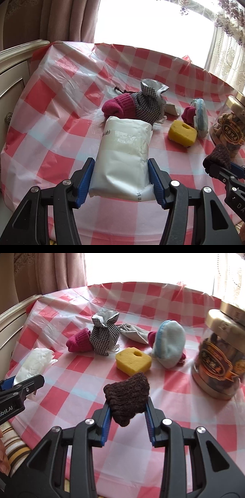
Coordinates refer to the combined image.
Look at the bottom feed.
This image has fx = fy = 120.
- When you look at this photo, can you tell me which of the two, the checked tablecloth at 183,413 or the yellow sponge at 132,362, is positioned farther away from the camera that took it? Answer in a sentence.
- My answer is the yellow sponge.
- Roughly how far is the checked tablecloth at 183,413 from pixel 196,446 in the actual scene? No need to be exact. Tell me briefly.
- Approximately 13 cm.
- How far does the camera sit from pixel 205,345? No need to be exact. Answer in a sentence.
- That's 16 cm.
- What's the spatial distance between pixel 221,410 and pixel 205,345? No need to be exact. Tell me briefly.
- Estimated: 13 cm.
